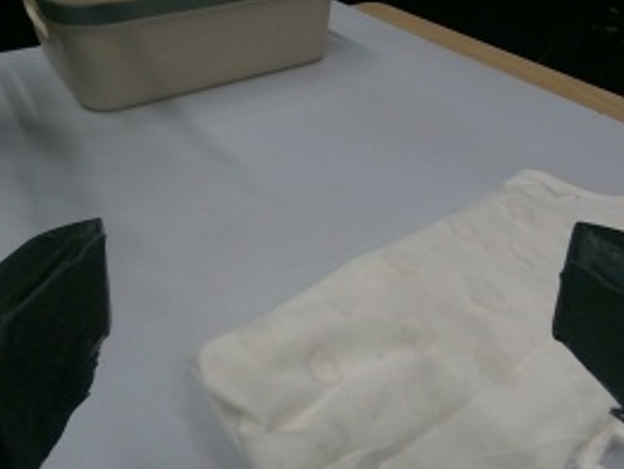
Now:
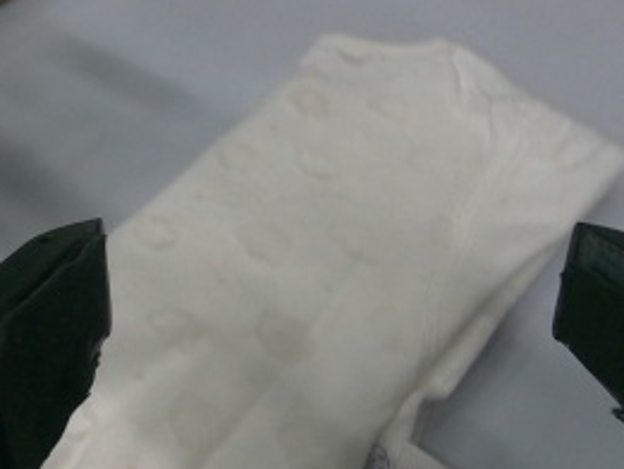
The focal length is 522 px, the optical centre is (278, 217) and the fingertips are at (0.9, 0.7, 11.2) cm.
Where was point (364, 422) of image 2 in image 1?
[562, 439]
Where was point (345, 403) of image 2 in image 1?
[545, 423]
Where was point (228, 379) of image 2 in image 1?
[450, 379]
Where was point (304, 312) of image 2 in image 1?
[512, 351]
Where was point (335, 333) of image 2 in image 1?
[535, 373]
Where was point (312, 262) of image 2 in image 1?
[520, 318]
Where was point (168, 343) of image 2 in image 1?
[405, 340]
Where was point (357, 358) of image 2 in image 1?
[555, 394]
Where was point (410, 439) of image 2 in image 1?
[600, 462]
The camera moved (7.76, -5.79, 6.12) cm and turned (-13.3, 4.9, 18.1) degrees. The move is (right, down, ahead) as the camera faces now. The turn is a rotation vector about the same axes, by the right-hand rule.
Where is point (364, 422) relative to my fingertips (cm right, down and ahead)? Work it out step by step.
In image 1: (562, 439)
Lens distortion: small
With the camera's turn undone = (562, 439) rotated by (13.3, -4.9, -18.1) degrees = (527, 221)
Disparity in y = 221 - 422 = -201 px
Pixels from centre = 221 - 217 = 4 px
Depth = (focal length * move down - pixels from centre * move ahead) / disparity = (522 * (-5.79) - 4 * 6.12) / (-201) = (-3022.38 - 24.48) / (-201) = -3046.86 / (-201) = 15.2 cm
Right of the camera = (x - centre x) * depth / focal length = (364 - 278) * 15.2 / 522 = 2.5 cm
Down from the camera = (y - centre y) * depth / focal length = (422 - 217) * 15.2 / 522 = 6.0 cm
From the fingertips = (right, down, depth) - fingertips = (2.5, 6.0, 15.2) - (0.9, 0.7, 11.2) = (1.6, 5.3, 4.0) cm
Would the fingertips close on that exact spot? no
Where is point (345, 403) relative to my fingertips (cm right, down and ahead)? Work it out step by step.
In image 1: (545, 423)
Lens distortion: small
With the camera's turn undone = (545, 423) rotated by (13.3, -4.9, -18.1) degrees = (509, 212)
Disparity in y = 212 - 403 = -191 px
Pixels from centre = 212 - 217 = -5 px
Depth = (focal length * move down - pixels from centre * move ahead) / disparity = (522 * (-5.79) - (-5) * 6.12) / (-191) = (-3022.38 - (-30.6)) / (-191) = -2991.78 / (-191) = 15.7 cm
Right of the camera = (x - centre x) * depth / focal length = (345 - 278) * 15.7 / 522 = 2.0 cm
Down from the camera = (y - centre y) * depth / focal length = (403 - 217) * 15.7 / 522 = 5.6 cm
From the fingertips = (right, down, depth) - fingertips = (2.0, 5.6, 15.7) - (0.9, 0.7, 11.2) = (1.1, 4.9, 4.5) cm
Would the fingertips close on that exact spot? no
